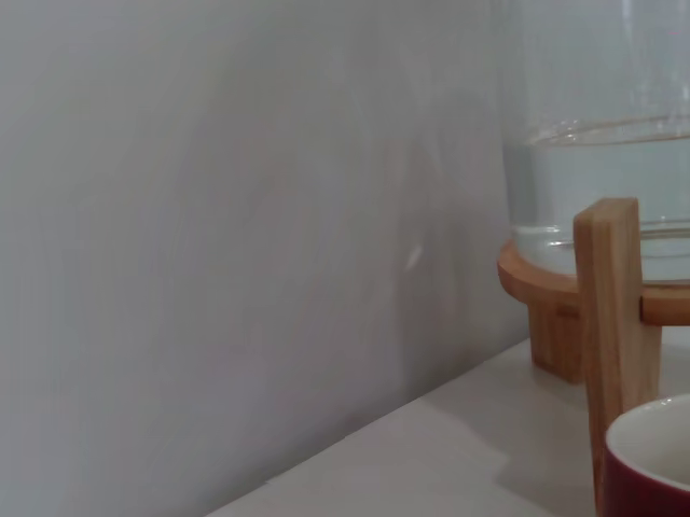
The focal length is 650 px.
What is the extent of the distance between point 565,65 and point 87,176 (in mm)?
246

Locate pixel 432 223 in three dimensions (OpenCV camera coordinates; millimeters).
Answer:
(61, -25, 422)

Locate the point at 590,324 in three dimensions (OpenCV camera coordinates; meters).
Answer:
(0.096, 0.024, 0.250)

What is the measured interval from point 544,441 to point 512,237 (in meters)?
0.112

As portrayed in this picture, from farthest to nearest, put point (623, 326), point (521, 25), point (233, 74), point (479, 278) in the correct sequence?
point (479, 278) → point (521, 25) → point (233, 74) → point (623, 326)

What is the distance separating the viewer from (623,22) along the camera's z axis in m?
0.306

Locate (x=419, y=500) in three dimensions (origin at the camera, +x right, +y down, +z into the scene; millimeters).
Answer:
(40, 116, 322)

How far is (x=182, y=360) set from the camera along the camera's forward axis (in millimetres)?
330

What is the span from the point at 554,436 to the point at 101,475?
0.232m

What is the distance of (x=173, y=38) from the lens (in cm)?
30.4

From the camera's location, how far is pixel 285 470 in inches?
14.70

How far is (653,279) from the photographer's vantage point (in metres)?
0.272

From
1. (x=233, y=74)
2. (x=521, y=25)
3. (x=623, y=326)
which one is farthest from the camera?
(x=521, y=25)

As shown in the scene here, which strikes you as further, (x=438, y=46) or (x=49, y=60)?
(x=438, y=46)

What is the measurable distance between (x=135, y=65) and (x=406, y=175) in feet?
0.571

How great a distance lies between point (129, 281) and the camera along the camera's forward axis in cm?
30.8

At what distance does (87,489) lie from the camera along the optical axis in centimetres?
31.0

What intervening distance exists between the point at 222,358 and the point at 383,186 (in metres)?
0.139

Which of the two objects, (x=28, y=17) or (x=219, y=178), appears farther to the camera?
(x=219, y=178)

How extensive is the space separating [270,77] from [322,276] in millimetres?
113

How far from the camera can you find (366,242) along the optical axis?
1.283 feet

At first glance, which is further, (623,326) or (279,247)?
(279,247)

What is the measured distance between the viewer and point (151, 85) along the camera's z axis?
0.988ft
